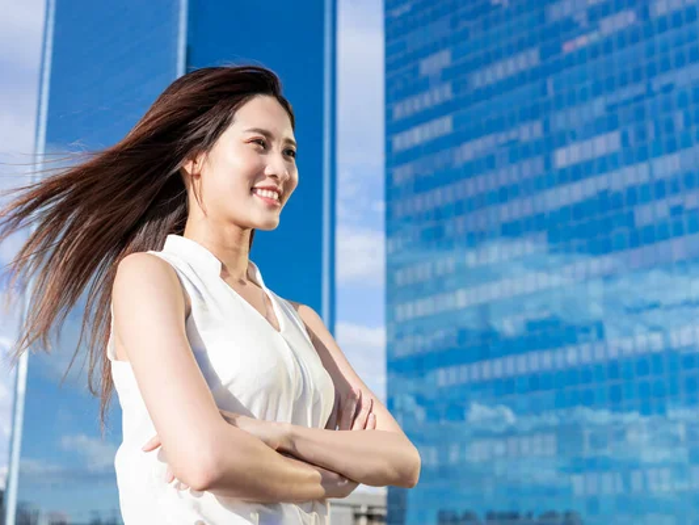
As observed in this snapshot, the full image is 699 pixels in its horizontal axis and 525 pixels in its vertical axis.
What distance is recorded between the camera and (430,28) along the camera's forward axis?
6249cm

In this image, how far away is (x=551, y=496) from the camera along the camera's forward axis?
48.6 m

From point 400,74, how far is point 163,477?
6314 centimetres

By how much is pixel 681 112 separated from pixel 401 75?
19972mm

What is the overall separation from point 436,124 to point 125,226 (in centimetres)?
5850

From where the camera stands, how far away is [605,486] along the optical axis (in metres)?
47.2

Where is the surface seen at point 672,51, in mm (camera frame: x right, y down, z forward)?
(15386, -10039, 49804)

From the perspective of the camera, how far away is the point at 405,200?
2382 inches

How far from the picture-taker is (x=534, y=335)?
167 ft

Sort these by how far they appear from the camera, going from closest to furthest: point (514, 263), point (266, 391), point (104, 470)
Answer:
point (266, 391)
point (104, 470)
point (514, 263)

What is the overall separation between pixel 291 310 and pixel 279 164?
0.36 m

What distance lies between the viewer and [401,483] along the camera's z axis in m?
2.10

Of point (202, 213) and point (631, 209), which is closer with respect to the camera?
point (202, 213)

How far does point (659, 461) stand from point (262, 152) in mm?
46852

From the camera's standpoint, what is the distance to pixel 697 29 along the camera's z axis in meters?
49.0

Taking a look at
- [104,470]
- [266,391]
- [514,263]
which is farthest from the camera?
[514,263]

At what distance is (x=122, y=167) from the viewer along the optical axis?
2.16 meters

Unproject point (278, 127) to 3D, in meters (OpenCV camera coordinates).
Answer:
(-0.15, -0.28, 2.14)

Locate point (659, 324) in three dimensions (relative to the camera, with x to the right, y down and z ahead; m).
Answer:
(13.98, 2.81, 47.17)

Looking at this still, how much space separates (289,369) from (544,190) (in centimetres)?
5191

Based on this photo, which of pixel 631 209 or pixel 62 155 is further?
pixel 631 209

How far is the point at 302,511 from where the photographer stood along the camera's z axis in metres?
1.89

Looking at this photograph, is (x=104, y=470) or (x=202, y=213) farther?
(x=104, y=470)
